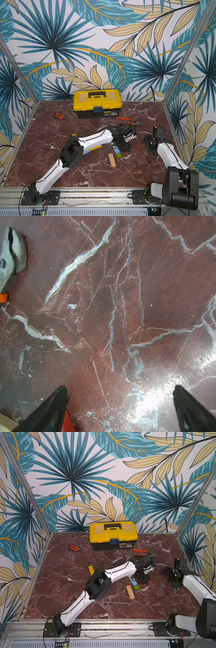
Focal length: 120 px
Is the target, the red block near (67, 422), left or right of where the fingers are? Tell me briefly.

For alignment with the red block near (67, 422), the direction of travel is left.

Is the target, the tan block near (2, 422), left or right of where the fingers are? Tell me briefly.

For alignment with the tan block near (2, 422), the direction of travel is left.

What is the depth value of the red block near (67, 422) in cm? Tell me briefly.

The depth of the red block near (67, 422) is 17.7 cm.

